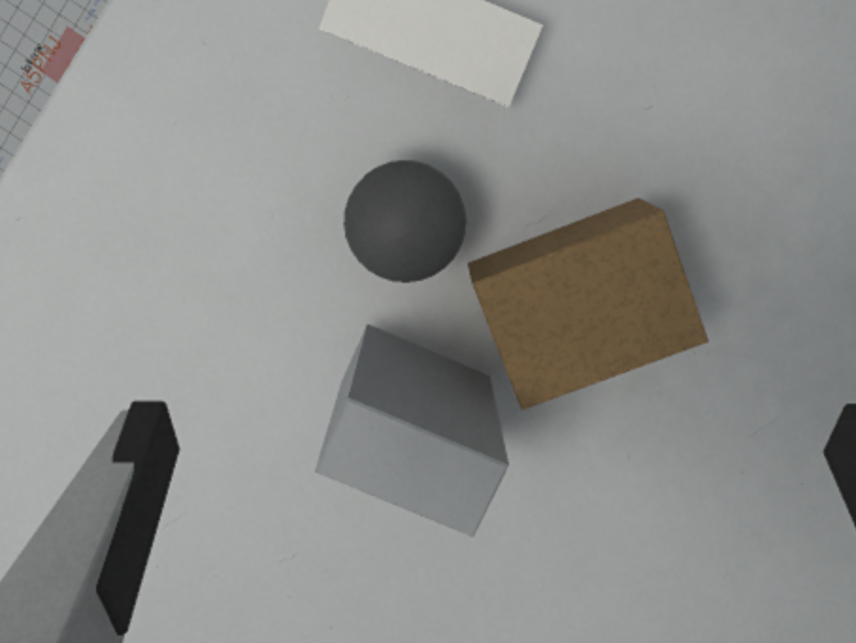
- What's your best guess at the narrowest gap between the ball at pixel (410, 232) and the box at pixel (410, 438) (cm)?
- 2.4 centimetres
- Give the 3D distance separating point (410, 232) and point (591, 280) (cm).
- 6.3 centimetres
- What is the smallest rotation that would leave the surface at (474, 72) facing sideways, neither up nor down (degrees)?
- 90°
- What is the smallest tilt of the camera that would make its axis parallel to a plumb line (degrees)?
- 15°
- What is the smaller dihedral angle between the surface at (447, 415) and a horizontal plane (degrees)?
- 90°
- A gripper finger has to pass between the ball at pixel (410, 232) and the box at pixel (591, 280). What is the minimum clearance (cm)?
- 0.8 centimetres
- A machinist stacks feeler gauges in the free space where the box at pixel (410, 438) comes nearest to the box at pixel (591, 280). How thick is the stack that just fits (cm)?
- 0.8 centimetres
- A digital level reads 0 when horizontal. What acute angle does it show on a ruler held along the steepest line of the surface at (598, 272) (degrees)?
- 0°
